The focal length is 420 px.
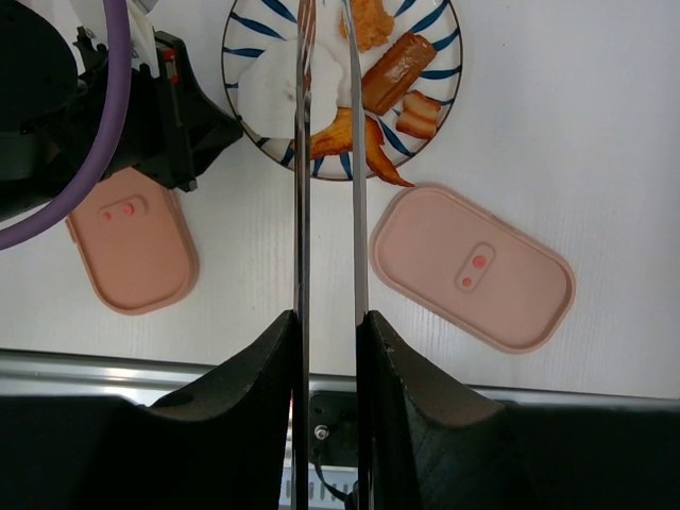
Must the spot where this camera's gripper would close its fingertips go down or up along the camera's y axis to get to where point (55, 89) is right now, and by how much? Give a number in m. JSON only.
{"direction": "up", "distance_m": 0.089}

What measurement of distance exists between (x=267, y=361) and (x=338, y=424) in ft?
1.07

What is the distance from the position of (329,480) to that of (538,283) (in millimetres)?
269

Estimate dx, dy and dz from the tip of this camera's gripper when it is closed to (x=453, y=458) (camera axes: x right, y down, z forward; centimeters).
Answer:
(1.7, 0.3, -10.0)

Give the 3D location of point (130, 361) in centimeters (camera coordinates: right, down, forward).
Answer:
(-20.2, 10.0, 39.9)

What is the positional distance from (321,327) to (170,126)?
0.21m

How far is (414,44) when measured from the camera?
0.34 meters

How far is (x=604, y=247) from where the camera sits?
37.4 centimetres

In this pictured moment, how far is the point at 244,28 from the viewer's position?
361mm

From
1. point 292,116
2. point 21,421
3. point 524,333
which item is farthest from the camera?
point 524,333

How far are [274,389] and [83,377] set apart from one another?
0.40m

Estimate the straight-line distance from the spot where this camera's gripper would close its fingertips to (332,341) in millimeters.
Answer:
249

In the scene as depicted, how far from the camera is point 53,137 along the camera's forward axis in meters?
0.18

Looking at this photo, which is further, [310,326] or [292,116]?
[310,326]

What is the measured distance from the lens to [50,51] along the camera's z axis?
169 millimetres

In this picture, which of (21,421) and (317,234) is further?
(317,234)

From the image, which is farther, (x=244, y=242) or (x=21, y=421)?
(x=244, y=242)

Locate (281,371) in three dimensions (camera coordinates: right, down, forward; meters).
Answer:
(-0.014, 0.027, 0.099)

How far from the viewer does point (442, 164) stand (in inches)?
14.57

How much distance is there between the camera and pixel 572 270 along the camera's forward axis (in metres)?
0.37

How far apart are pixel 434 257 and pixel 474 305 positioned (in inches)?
2.28

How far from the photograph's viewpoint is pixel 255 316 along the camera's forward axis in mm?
391

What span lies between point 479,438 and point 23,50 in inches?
8.22

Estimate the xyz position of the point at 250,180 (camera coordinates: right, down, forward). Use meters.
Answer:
(-0.081, -0.071, 0.377)

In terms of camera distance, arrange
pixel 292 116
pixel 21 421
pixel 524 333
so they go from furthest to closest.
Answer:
pixel 524 333 > pixel 292 116 > pixel 21 421

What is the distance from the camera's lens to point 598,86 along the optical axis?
360 mm

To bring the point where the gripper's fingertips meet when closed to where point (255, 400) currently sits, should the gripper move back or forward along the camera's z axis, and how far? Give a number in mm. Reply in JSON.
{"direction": "back", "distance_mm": 75}
